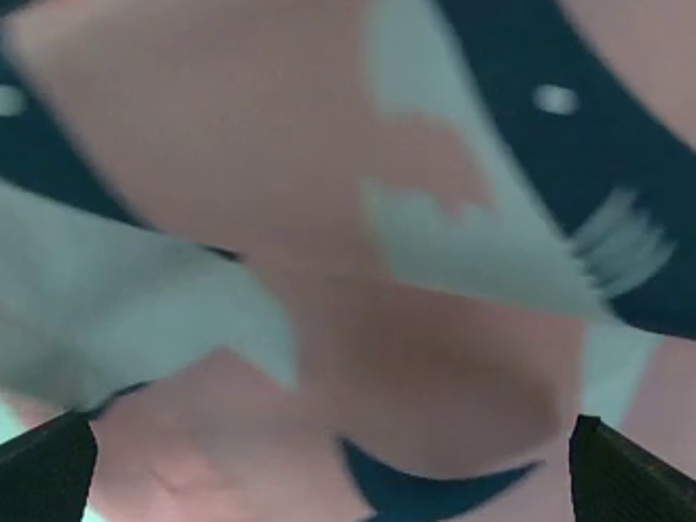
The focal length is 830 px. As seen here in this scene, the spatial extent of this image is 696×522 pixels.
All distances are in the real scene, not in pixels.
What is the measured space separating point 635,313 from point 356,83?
6.4 cm

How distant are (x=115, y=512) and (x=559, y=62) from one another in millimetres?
119

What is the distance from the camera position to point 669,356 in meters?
0.16

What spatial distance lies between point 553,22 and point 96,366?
0.317 ft

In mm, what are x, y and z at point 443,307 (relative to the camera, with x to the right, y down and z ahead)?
(17, 8, 149)

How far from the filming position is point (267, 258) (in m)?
0.14

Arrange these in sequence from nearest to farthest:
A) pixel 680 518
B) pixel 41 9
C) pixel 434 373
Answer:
pixel 680 518 → pixel 41 9 → pixel 434 373

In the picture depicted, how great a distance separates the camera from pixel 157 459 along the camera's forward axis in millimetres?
160

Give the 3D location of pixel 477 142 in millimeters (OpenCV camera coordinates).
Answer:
(21, -19, 137)

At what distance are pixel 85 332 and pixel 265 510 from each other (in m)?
0.05

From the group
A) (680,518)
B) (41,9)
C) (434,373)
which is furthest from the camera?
(434,373)

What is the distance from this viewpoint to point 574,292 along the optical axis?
147mm

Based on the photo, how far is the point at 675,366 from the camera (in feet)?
0.51

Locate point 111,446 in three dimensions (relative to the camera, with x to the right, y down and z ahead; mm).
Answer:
(-45, 35, 158)

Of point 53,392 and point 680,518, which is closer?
point 680,518

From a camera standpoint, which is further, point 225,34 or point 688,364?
point 688,364

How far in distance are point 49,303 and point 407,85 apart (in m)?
0.07

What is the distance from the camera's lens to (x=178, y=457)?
0.16 meters

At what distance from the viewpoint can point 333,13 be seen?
13.0cm

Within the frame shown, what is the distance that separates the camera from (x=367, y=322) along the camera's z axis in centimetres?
15.1

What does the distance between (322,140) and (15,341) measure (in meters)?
0.06

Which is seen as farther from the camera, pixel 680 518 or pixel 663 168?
pixel 663 168

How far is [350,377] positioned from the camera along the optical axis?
0.506 feet
